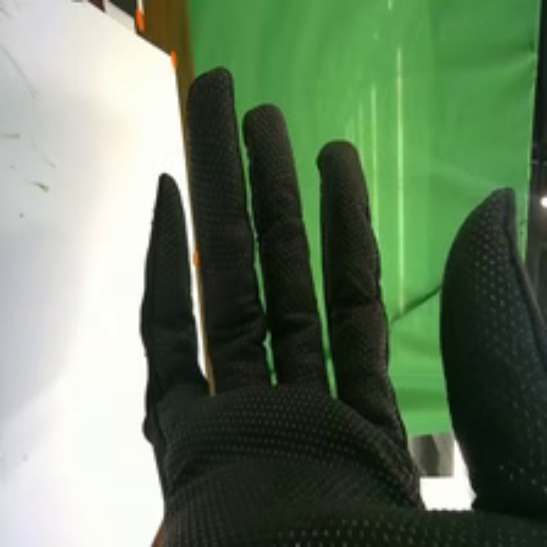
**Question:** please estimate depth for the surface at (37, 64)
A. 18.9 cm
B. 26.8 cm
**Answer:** A

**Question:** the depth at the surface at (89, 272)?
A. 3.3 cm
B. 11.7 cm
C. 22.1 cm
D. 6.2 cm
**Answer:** C

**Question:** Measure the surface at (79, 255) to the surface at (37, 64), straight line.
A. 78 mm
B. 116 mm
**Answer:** A

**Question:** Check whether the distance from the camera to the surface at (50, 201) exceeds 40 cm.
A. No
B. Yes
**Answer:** A

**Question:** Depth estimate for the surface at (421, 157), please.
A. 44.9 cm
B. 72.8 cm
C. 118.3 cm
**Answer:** C

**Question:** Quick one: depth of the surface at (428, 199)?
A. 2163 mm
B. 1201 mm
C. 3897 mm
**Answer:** B

